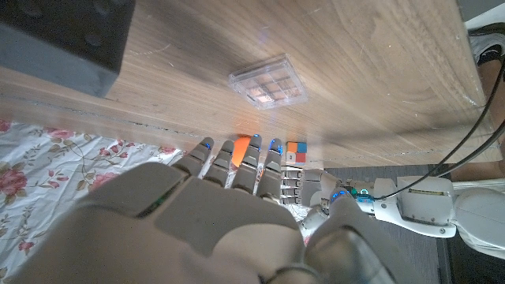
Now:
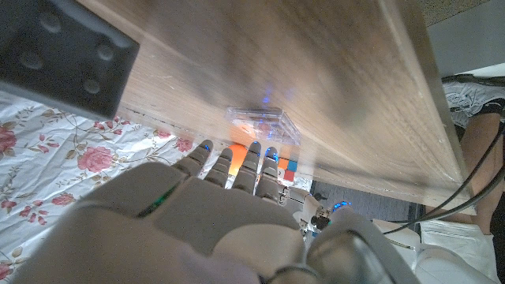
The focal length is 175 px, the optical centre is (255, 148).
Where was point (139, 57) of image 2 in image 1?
[134, 24]
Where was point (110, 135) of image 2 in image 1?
[116, 159]
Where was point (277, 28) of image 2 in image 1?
out of view
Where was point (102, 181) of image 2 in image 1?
hidden
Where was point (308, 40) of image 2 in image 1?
out of view
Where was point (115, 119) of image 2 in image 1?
[119, 143]
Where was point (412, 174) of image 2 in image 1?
[429, 112]
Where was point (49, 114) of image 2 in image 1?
[55, 149]
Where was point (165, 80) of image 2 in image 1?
[163, 53]
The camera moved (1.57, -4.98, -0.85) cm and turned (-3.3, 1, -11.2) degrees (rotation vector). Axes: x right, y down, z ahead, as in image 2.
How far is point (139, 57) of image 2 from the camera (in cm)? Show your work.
In image 1: (134, 24)
Lens distortion: small, but non-square pixels can throw off triangulation
Depth by eye ≈ 14.6 cm
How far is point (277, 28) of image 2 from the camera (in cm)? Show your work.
In image 1: out of view, so can't triangulate
Depth by eye ≈ 8.2 cm
